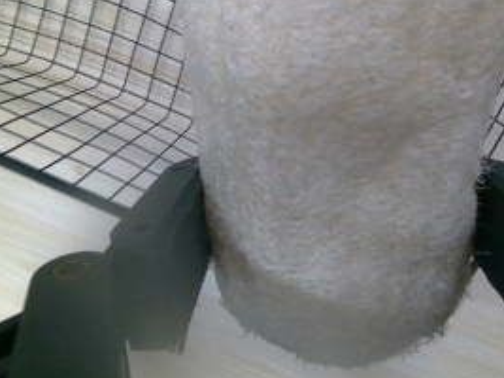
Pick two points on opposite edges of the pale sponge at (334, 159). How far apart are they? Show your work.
Actual size ≈ 5.0 cm
Edges: (201, 159), (478, 159)
Size in the image = 478 − 201 = 277 px
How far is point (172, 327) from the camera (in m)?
0.071
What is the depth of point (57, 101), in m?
0.220
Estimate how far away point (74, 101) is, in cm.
21.8
